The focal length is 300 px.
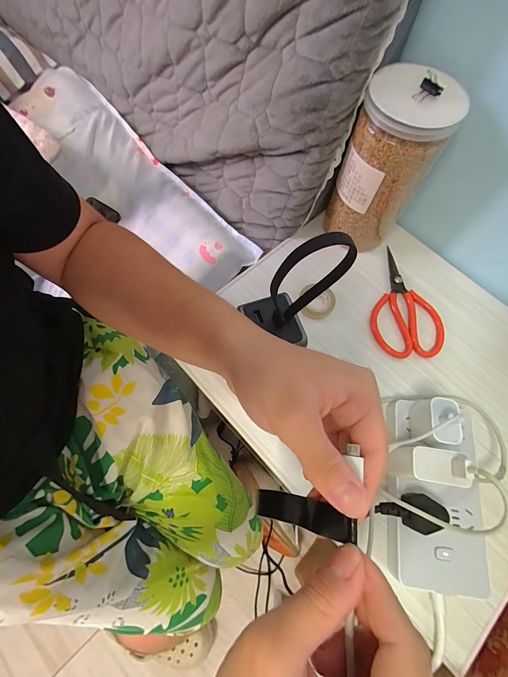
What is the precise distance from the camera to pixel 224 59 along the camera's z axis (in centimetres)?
35.8

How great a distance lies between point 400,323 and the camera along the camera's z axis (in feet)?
1.319

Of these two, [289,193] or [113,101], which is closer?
[289,193]

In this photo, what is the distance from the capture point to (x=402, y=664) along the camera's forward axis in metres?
0.118

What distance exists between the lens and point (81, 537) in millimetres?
373

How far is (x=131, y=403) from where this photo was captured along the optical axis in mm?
385

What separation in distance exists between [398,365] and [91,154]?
612mm

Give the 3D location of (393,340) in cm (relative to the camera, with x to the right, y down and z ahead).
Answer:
(18.2, 0.3, 39.0)

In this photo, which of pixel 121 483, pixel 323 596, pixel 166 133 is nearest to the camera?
pixel 323 596

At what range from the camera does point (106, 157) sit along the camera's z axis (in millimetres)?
529

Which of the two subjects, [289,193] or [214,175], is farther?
[214,175]

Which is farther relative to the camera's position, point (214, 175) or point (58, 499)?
point (214, 175)

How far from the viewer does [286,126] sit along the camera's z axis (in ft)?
1.075

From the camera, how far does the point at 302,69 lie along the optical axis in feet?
0.958

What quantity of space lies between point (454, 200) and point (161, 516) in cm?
57.6

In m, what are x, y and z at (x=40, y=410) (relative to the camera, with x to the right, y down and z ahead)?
(-0.228, 0.078, 0.326)

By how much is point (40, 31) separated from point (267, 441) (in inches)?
36.89

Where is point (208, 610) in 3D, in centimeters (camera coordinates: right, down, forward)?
(-6.9, 41.2, 45.6)

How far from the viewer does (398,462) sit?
0.920 ft

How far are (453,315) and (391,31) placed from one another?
1.068 ft

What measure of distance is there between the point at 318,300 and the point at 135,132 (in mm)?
468

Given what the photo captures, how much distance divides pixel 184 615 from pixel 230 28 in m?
0.735

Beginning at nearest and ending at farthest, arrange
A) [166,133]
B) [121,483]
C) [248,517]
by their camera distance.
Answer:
[121,483] → [248,517] → [166,133]
